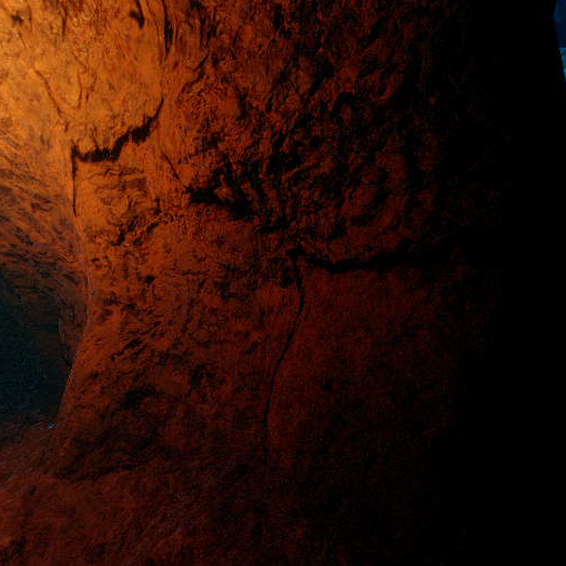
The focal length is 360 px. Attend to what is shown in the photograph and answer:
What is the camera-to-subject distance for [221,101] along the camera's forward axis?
1.91 m

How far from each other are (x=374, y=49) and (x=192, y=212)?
4.66ft

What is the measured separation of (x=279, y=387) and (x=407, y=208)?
3.65 feet

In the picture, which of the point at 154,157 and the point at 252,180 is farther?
the point at 154,157

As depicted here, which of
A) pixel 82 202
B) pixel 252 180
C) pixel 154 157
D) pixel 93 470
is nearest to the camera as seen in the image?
pixel 252 180

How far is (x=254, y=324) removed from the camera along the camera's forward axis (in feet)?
7.90

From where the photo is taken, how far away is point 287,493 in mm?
1642

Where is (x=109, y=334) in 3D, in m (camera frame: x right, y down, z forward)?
(-1.54, 0.47, 3.15)

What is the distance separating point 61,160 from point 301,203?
2526 millimetres

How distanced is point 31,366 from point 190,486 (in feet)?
19.5

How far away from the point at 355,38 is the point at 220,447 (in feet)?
8.08

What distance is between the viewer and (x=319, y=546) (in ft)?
4.39

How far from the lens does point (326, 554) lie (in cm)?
130

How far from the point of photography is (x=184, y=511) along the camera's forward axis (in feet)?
6.42

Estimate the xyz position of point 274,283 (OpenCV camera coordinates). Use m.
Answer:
(-0.05, 0.01, 2.19)

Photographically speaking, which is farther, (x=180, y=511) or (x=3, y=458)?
(x=3, y=458)

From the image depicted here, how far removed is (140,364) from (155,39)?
7.77 feet

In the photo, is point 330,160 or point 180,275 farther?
point 180,275

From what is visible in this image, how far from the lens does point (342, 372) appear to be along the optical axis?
63.3 inches

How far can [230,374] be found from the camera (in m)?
2.44

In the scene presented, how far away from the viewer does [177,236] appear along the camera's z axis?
279cm

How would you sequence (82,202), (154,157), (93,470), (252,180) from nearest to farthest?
(252,180), (154,157), (93,470), (82,202)

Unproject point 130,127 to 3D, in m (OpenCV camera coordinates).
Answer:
(-1.14, -1.16, 2.76)
